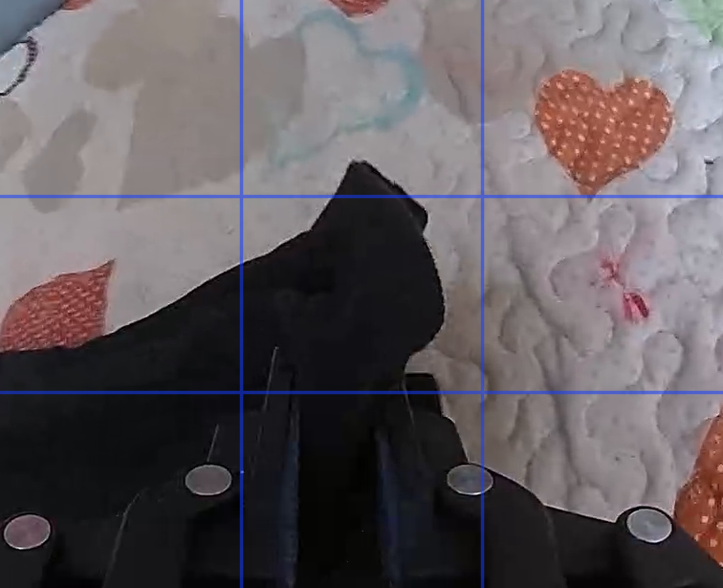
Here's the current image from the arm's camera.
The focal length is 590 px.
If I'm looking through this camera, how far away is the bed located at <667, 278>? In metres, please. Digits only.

0.167

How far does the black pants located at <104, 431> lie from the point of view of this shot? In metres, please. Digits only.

0.191

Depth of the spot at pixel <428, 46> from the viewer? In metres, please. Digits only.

0.249

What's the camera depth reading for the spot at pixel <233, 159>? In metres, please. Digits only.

0.263

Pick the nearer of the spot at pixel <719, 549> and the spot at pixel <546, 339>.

spot at pixel <719, 549>

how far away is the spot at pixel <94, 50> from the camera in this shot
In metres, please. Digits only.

0.356

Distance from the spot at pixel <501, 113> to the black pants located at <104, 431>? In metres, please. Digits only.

0.192

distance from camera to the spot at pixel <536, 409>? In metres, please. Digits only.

0.170

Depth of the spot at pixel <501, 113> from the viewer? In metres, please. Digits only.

0.221

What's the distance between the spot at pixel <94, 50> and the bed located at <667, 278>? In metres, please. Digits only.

0.378

